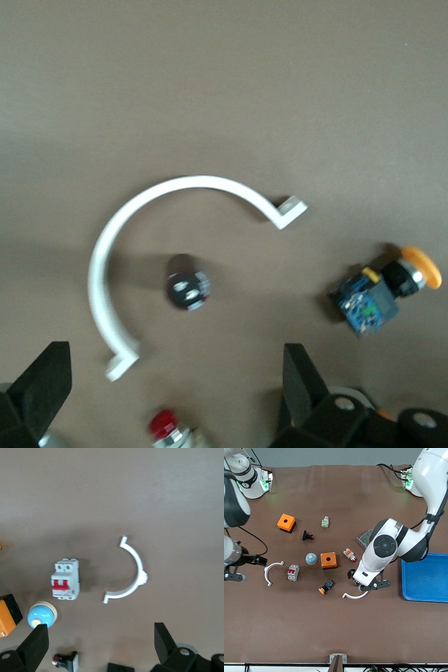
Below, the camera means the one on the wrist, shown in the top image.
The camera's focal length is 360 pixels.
fingertip-to-tiny black silver-topped capacitor at (186, 281) distance = 8.6cm
